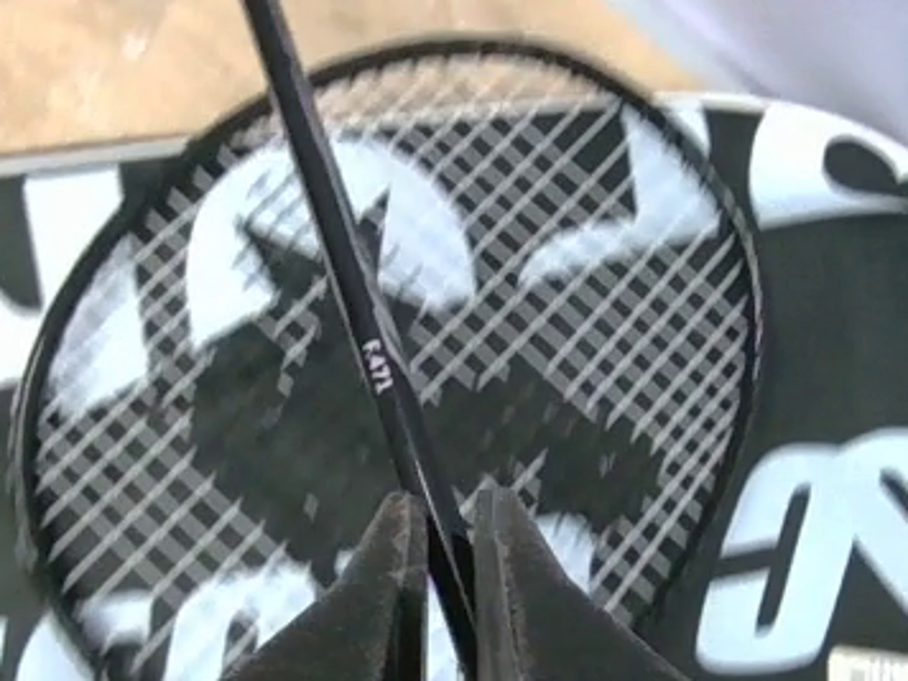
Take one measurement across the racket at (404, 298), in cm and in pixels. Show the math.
Real size: about 20.5 cm
Edge pixels: (110, 223), (750, 388)
Size in pixels = sqrt((750 - 110)^2 + (388 - 223)^2) = 661 px
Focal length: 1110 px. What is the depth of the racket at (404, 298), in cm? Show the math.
Distance = focal length * real size / size in pixels = 1110 * 20.5 / 661 = 34.4 cm
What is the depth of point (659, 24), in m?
0.394
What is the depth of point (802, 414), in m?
0.356
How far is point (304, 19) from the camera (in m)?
0.372
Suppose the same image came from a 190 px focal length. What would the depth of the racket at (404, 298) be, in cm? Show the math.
Distance = focal length * real size / size in pixels = 190 * 20.5 / 661 = 5.9 cm
